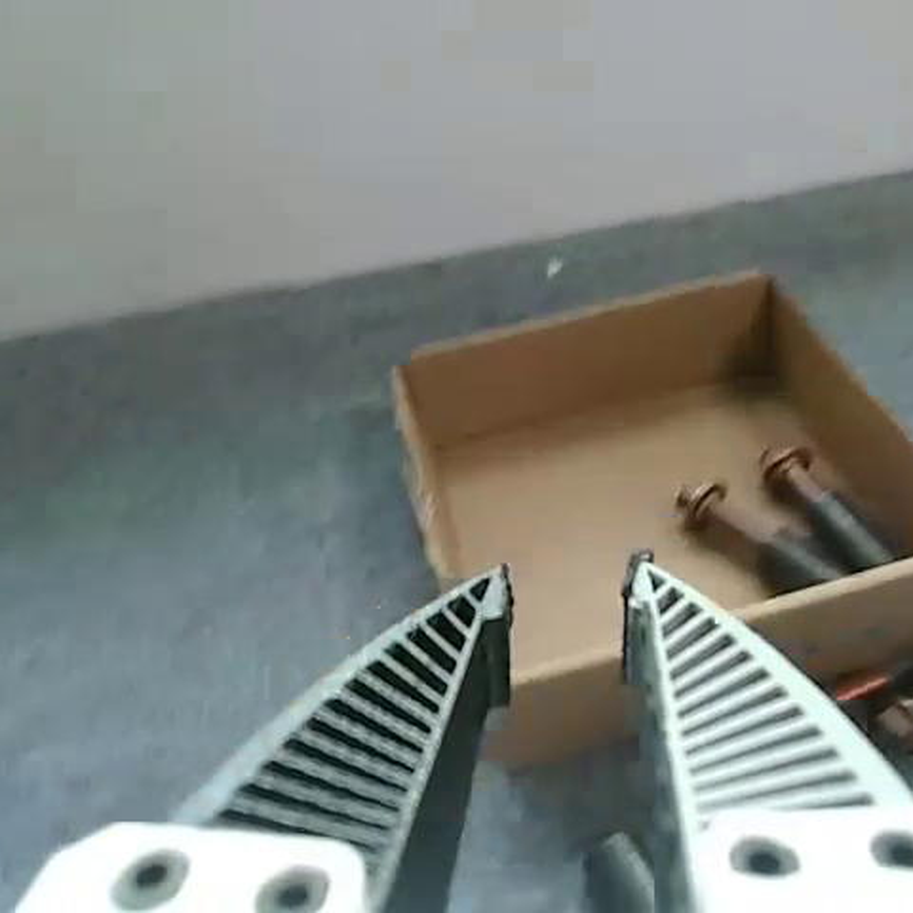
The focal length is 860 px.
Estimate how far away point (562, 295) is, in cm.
44.0
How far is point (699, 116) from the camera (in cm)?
44.7
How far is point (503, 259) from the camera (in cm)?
47.2
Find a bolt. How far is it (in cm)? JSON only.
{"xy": [756, 541], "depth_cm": 29.7}
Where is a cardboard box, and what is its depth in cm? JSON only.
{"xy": [556, 432], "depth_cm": 36.1}
